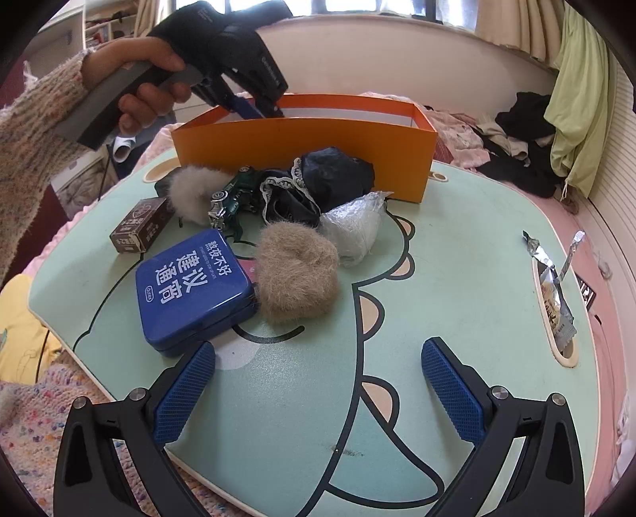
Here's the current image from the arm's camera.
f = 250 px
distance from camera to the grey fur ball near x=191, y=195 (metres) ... 0.158
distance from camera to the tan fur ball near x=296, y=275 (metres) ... 0.112
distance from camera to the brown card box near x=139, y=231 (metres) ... 0.154
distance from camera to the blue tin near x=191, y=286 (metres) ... 0.117
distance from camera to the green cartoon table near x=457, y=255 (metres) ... 0.160
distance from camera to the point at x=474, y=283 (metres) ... 0.142
